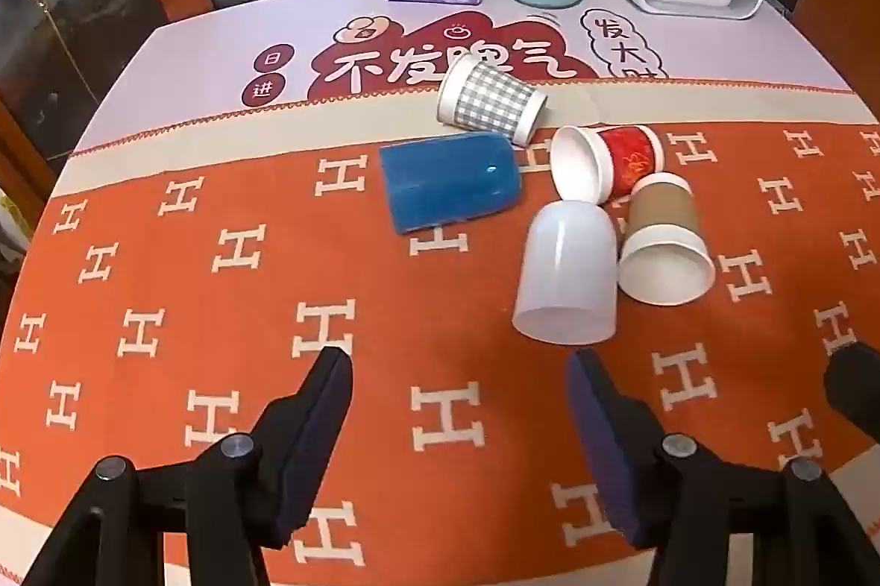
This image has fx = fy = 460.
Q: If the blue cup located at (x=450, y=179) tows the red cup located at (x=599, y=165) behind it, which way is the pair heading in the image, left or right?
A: left
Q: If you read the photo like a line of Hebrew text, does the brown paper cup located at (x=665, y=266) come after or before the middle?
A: before
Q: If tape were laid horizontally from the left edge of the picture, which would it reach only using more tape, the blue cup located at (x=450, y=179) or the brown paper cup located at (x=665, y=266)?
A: the brown paper cup
